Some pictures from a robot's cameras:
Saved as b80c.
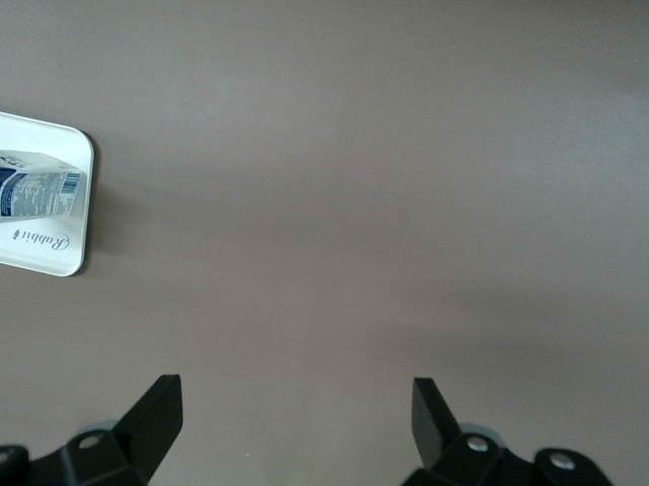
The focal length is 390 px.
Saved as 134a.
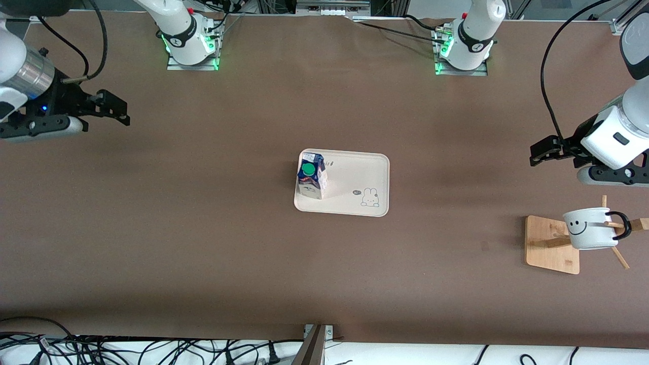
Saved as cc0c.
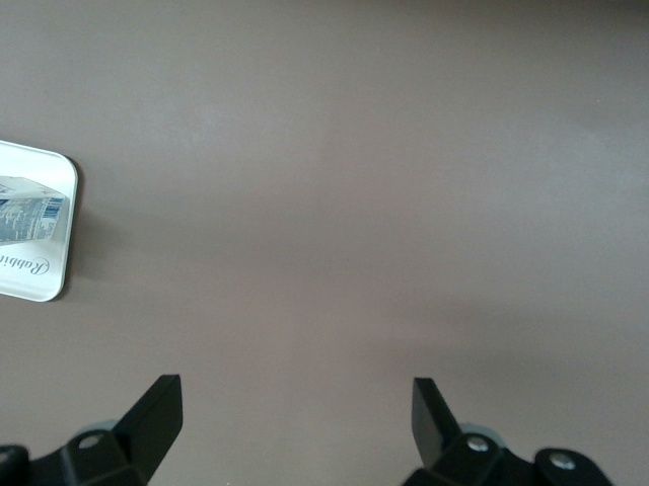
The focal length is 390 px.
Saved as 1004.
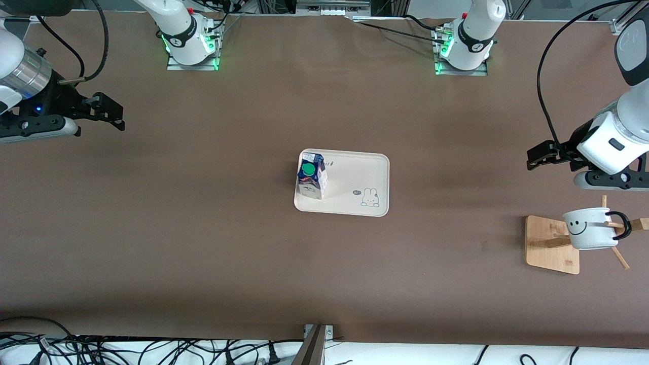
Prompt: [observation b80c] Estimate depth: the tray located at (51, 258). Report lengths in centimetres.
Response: 58.5

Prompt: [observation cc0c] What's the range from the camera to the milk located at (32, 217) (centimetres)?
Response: 51.9

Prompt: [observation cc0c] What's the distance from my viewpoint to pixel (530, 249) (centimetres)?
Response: 55.4

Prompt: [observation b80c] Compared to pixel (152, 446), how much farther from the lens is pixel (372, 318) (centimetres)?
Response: 44.8

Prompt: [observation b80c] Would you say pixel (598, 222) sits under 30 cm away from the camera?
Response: No.

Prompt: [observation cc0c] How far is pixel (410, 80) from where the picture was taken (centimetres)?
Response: 52.9

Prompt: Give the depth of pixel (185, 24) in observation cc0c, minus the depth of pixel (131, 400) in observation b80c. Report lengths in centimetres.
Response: -9.8

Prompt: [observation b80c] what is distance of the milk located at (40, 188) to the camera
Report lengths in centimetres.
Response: 50.4

